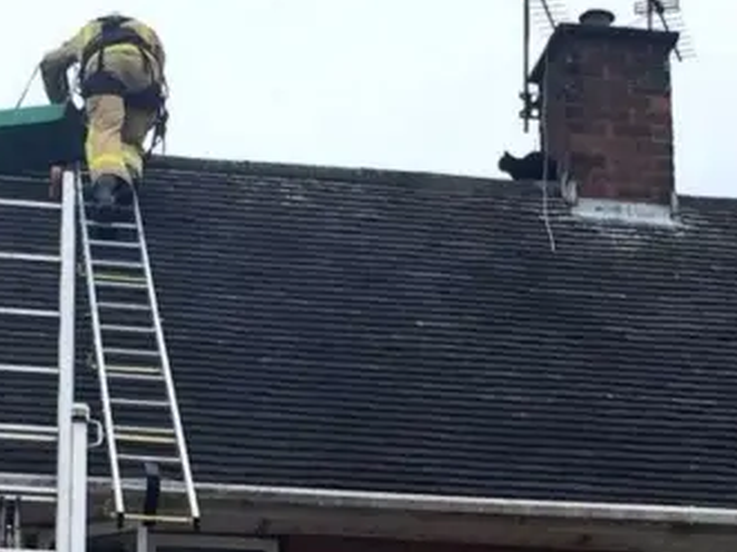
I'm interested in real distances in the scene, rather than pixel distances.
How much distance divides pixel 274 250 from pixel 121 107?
111cm

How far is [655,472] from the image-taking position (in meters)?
10.4

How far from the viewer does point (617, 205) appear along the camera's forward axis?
1370cm

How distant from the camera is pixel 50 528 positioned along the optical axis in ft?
30.8

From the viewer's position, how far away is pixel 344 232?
12.8 m

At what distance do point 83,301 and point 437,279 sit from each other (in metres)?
2.28

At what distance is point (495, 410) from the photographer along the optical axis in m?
10.9

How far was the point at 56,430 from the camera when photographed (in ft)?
28.8

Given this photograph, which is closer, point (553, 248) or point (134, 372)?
point (134, 372)

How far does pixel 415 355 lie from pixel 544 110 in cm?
368

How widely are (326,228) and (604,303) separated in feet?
5.28

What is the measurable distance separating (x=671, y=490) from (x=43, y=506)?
2.80 meters

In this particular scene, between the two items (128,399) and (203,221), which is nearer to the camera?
(128,399)

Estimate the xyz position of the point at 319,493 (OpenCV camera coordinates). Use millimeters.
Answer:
(-200, 887, 9542)

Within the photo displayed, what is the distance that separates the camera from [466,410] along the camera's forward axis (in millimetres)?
10842

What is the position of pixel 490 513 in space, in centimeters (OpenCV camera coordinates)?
(51, 99, 972)

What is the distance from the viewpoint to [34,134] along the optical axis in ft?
40.9

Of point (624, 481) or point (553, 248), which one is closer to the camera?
point (624, 481)

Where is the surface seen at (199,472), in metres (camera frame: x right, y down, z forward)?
(-0.70, 0.82, 9.70)

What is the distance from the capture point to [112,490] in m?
9.00

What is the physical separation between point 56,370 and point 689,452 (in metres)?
3.10
